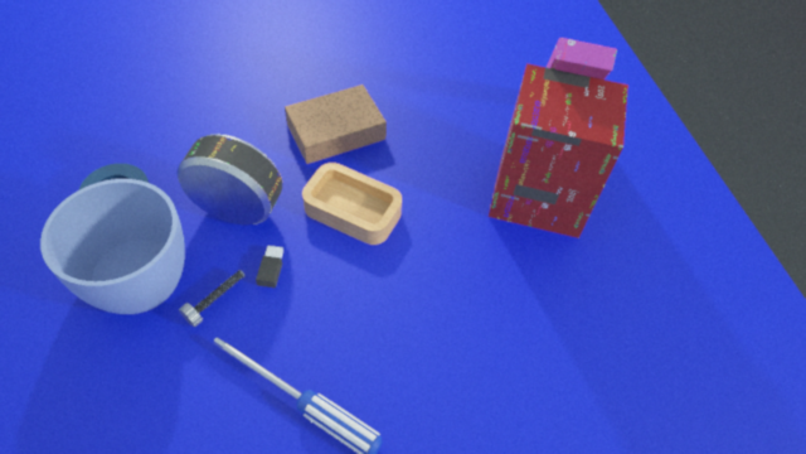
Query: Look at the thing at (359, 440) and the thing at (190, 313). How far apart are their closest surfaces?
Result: 2.1 centimeters
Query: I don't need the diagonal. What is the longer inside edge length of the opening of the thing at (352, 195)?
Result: 7.0 centimeters
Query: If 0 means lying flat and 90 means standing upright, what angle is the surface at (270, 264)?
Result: 1 degree
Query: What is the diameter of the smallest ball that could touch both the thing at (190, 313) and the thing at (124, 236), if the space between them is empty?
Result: 1.7 centimeters
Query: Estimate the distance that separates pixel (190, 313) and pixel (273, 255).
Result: 8.5 centimeters
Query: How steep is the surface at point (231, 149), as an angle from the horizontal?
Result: 9 degrees
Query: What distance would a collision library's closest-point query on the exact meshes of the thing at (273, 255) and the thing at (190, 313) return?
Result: 1.0 centimeters
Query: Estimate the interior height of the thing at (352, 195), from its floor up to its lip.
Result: 1.4 centimeters
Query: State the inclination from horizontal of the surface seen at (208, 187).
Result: 90 degrees
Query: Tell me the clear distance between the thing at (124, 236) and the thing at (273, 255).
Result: 6.0 centimeters
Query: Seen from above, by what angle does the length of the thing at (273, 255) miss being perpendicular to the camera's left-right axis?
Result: 3 degrees
